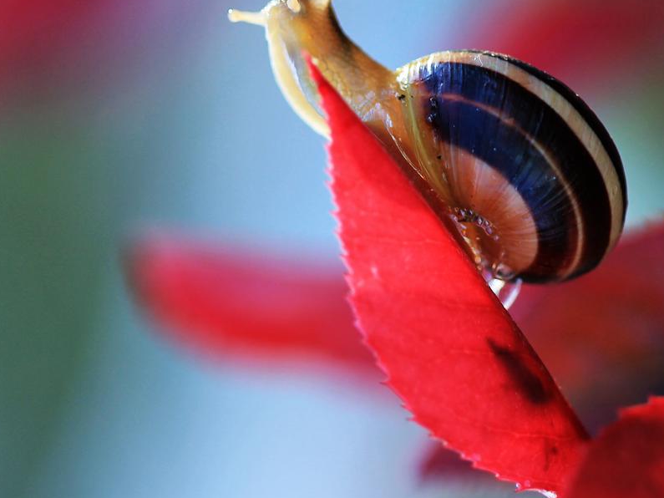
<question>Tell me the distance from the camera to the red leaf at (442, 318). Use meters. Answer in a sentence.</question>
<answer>The estimated depth of the red leaf at (442, 318) from the camera is 0.12 m.</answer>
